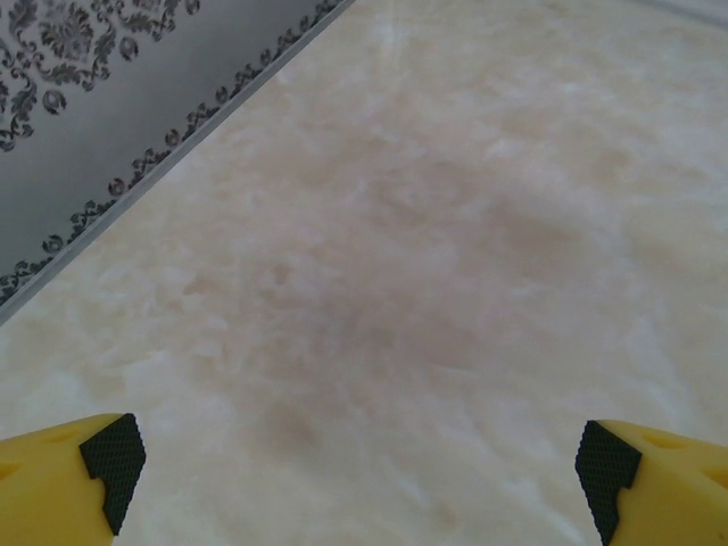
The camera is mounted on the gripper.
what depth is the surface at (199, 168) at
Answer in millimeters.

292 mm

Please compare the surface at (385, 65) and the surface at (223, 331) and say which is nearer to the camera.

The surface at (223, 331)

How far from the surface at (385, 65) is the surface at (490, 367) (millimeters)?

242 mm

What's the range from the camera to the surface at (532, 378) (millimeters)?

226 mm

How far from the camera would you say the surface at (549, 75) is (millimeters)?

335 mm

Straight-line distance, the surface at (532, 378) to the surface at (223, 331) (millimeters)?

163 mm

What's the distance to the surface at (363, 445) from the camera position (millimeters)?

212 mm

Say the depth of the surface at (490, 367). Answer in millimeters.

229 mm

